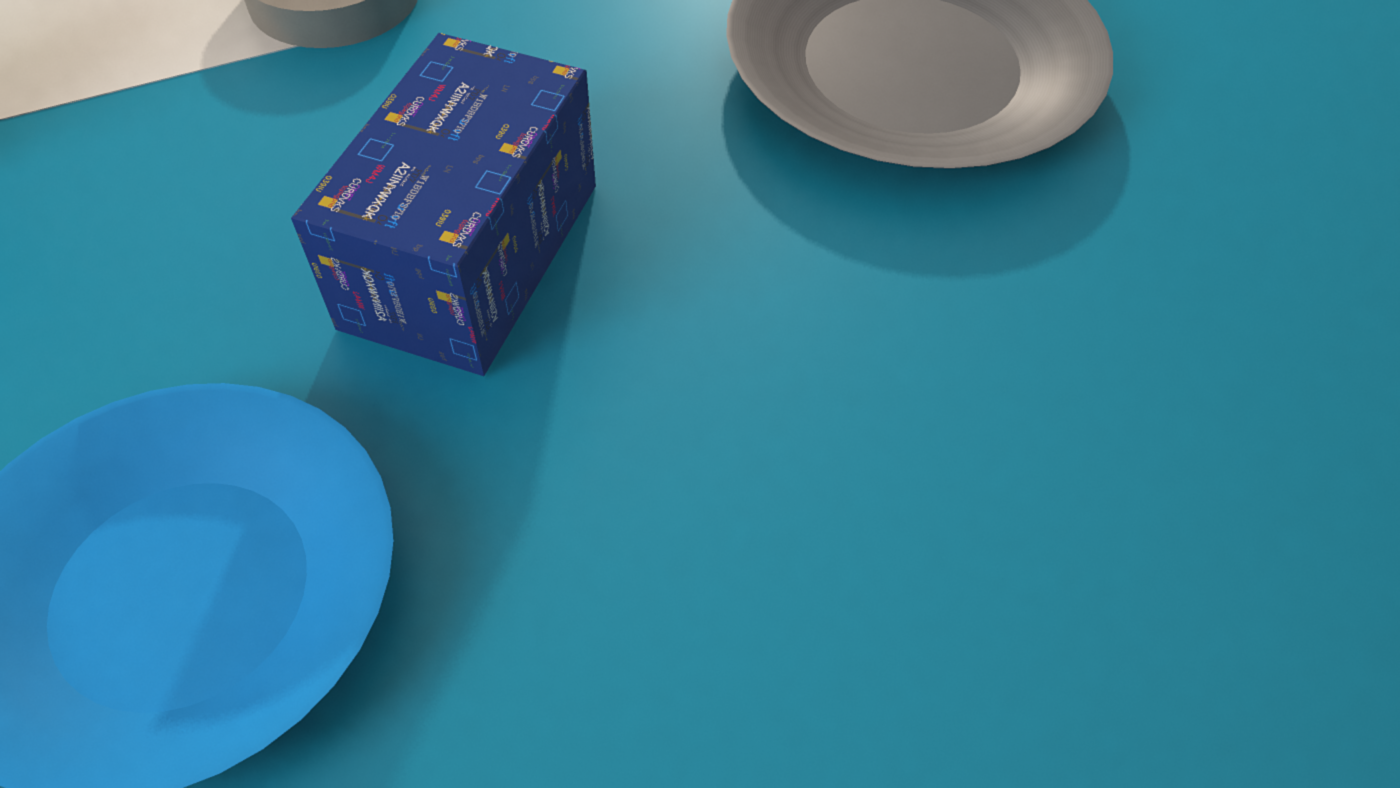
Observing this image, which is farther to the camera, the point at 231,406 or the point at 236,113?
the point at 236,113

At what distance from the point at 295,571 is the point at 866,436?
0.238 m

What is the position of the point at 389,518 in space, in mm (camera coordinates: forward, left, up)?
(424, 118, -47)

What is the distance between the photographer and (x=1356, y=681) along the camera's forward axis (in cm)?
41.7

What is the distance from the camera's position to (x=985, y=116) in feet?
1.938

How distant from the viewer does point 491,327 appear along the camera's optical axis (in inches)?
18.98

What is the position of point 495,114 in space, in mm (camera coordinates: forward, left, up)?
(482, 89, 121)

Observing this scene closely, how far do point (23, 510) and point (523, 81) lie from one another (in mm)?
268

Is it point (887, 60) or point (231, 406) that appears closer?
point (231, 406)

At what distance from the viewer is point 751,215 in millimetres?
551

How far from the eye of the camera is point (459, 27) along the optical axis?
0.633 meters

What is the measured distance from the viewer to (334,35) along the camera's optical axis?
2.011ft

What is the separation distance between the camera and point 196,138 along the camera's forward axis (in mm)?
576

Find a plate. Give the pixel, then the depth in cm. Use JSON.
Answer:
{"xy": [180, 584], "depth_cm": 42.7}

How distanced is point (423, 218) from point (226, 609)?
16.9 centimetres

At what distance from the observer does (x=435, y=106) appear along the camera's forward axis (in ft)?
1.588

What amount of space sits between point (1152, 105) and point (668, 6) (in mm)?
276

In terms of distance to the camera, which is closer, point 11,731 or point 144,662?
point 11,731
